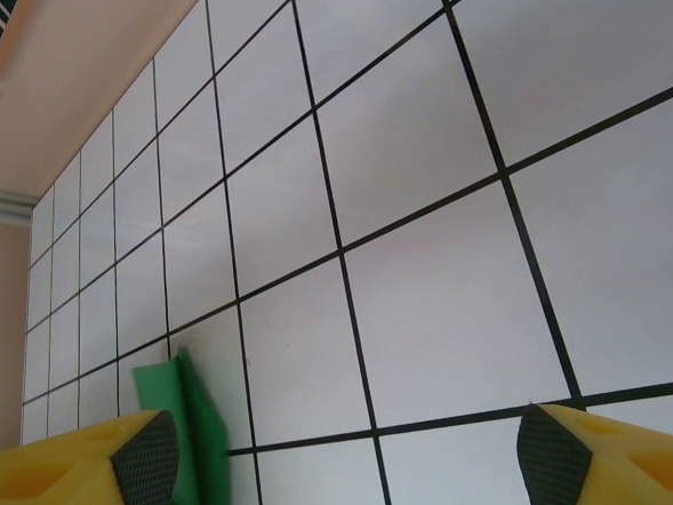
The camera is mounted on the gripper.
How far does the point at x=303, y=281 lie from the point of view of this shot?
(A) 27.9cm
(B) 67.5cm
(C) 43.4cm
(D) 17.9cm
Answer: A
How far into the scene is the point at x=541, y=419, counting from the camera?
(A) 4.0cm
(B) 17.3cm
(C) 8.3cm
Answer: C
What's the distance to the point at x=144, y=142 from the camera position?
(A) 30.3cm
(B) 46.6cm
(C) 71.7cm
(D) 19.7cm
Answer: B
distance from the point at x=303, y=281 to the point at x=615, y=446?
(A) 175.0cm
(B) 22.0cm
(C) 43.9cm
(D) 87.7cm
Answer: B
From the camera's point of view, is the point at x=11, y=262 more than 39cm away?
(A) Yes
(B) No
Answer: A
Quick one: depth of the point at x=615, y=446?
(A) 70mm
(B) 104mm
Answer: A
